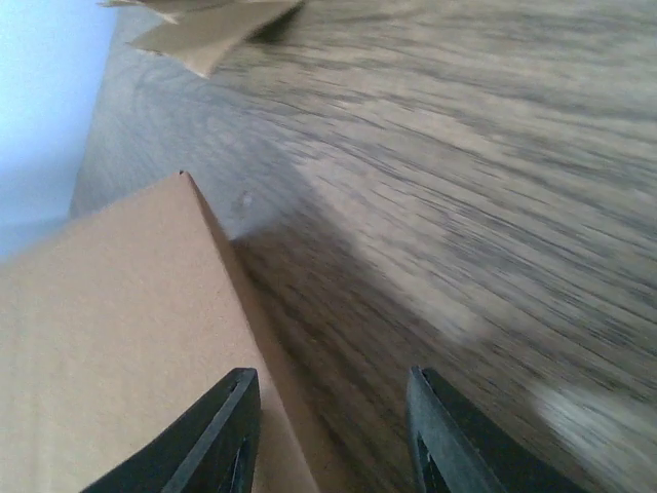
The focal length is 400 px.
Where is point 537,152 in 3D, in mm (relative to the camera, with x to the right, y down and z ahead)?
(52, -23, 98)

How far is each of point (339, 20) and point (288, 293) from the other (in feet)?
0.381

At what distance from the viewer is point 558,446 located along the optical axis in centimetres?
8.5

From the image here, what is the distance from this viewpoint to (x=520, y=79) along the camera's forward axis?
0.104 metres

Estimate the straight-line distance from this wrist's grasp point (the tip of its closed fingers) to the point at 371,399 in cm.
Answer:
3.5

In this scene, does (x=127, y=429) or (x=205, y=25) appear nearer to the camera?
(x=127, y=429)

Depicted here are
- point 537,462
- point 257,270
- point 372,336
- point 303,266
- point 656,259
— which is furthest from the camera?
point 257,270

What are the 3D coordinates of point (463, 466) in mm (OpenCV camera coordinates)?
(21, 34, 61)

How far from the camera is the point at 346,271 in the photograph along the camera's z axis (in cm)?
14.2

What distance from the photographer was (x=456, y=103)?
117 mm

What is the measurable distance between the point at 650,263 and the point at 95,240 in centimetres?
18.2

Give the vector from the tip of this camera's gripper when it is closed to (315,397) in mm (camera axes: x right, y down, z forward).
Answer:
(-5, 20, 49)

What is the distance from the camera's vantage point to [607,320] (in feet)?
0.269

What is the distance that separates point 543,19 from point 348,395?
122mm

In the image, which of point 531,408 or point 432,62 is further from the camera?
point 432,62

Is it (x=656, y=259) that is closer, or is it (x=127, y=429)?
(x=656, y=259)

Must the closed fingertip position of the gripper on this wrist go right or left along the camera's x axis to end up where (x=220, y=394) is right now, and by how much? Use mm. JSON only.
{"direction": "left", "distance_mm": 22}

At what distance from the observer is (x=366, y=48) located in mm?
151

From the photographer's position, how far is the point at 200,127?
262 mm

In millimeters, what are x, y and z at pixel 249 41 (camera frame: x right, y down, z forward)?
(-44, -117, 227)

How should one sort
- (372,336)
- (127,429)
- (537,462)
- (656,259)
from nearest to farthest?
(537,462) → (656,259) → (127,429) → (372,336)

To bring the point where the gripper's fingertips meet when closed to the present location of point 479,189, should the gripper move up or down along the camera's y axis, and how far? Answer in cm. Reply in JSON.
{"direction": "up", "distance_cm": 5.0}

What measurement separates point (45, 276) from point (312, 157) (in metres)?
0.121

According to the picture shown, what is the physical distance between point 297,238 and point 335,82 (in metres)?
0.065

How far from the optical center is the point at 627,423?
7.7 centimetres

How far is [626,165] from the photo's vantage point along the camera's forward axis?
0.083 meters

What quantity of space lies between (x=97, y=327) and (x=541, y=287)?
13.6cm
